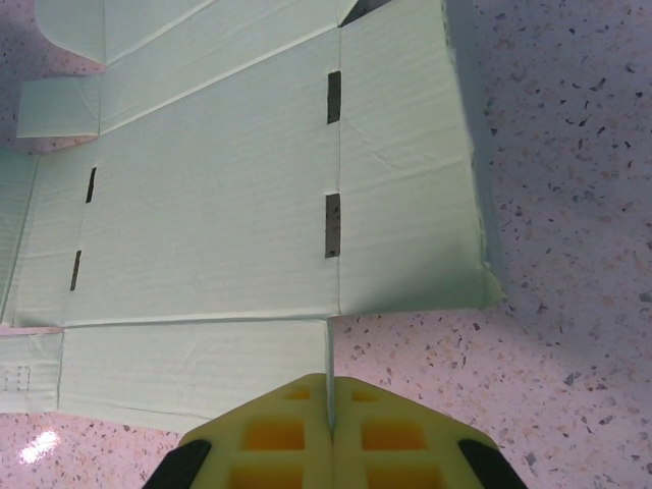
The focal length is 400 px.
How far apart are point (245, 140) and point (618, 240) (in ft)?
0.466

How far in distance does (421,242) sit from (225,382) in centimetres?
8.7

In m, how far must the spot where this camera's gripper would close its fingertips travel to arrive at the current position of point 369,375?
0.070

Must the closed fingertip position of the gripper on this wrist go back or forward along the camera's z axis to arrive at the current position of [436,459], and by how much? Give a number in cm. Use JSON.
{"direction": "back", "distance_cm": 3.5}

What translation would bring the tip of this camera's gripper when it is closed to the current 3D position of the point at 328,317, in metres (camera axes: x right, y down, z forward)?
(-0.001, -0.013, 0.031)

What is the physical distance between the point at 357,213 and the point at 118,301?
0.126m

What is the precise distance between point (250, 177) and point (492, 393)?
0.122 metres

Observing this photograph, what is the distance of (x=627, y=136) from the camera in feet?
0.447

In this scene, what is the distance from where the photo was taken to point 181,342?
6.24 inches

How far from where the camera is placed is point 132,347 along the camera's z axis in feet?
0.564

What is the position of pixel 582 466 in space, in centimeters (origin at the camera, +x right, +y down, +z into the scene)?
(8.6, 7.4, 13.4)

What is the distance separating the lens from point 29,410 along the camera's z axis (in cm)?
19.4

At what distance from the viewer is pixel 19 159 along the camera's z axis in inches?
8.97

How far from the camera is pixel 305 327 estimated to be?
0.129 m

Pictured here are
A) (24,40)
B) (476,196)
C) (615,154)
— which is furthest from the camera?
(24,40)

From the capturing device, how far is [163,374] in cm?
16.1

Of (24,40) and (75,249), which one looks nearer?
(75,249)

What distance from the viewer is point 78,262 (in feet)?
0.671

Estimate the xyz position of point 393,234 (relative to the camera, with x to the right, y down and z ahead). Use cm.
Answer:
(1.9, -0.4, 11.6)

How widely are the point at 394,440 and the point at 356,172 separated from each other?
0.267 ft

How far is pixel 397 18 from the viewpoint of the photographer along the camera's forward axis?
13.2cm

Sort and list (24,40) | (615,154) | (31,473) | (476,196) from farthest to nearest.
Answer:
1. (24,40)
2. (31,473)
3. (615,154)
4. (476,196)

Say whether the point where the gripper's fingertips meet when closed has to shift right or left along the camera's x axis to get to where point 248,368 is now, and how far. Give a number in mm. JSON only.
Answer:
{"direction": "left", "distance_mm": 29}

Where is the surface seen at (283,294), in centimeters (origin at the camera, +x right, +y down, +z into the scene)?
(-1.5, 1.6, 13.5)

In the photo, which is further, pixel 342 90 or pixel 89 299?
pixel 89 299

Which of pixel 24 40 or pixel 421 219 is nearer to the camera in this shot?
pixel 421 219

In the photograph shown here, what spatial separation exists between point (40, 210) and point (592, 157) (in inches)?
10.67
